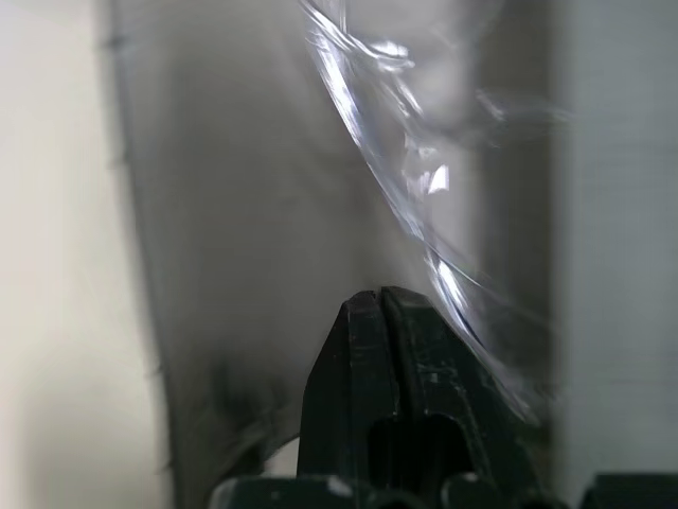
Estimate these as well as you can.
the surface at (453, 379) camera depth: 6.4 centimetres
the surface at (317, 369) observed depth: 6.9 centimetres
measured distance the surface at (423, 379) to the surface at (338, 380): 1.3 centimetres
